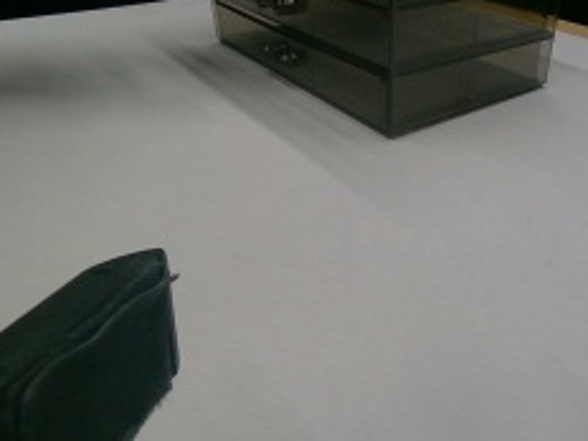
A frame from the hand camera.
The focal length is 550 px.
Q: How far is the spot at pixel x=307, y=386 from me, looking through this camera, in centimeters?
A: Roughly 16.8 cm.
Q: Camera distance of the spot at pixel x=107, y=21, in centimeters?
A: Roughly 56.4 cm.
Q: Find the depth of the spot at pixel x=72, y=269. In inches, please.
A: Roughly 9.1 in.
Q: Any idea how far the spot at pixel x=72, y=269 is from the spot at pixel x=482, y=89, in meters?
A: Roughly 0.243 m.
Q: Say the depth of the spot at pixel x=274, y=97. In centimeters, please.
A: Roughly 36.9 cm.
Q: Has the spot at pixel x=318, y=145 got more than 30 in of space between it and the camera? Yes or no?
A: No.
